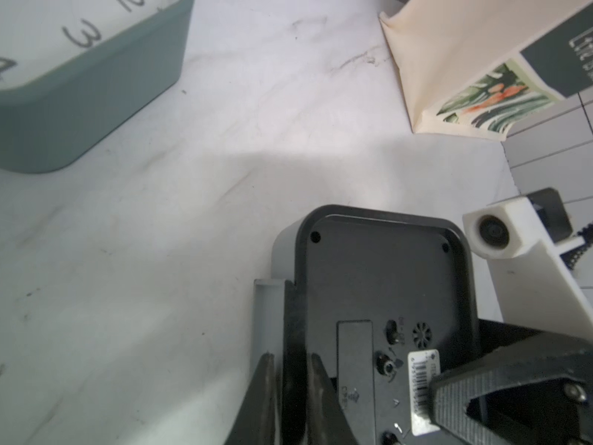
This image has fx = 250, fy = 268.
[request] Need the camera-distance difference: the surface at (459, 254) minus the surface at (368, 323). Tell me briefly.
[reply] The gap is 2.9 centimetres.
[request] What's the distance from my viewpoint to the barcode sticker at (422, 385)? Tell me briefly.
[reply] Roughly 11.7 centimetres from the viewpoint.
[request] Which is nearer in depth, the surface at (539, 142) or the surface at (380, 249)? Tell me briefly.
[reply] I'd say the surface at (380, 249).
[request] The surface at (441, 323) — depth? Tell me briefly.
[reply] I'd say 13.0 centimetres.
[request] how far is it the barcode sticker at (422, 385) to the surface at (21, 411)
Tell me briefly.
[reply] Approximately 15.3 centimetres.
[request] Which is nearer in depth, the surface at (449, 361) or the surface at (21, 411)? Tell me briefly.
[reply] The surface at (21, 411) is in front.
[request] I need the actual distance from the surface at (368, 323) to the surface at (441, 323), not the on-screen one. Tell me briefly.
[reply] About 4.6 centimetres apart.
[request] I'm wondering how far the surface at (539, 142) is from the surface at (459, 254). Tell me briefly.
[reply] approx 47.5 centimetres
